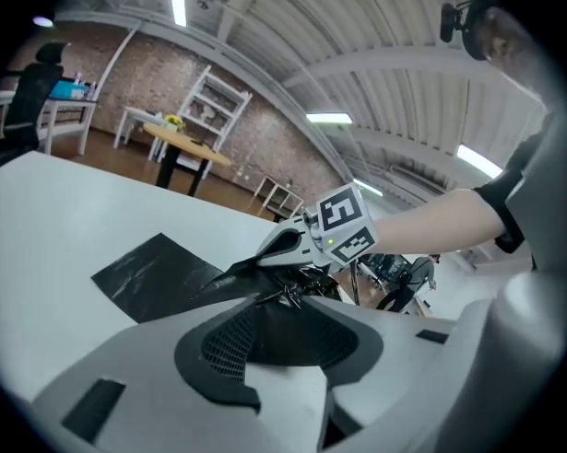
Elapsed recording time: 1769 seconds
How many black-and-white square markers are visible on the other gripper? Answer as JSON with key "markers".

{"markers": 2}

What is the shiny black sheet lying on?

The shiny black sheet is on a white table.

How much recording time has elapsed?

1769 seconds

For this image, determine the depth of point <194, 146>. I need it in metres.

1.06

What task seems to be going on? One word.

Folding

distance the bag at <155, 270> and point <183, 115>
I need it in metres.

3.07

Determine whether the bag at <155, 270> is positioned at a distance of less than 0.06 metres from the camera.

no

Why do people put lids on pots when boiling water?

A lid traps heat, so the water boils sooner.

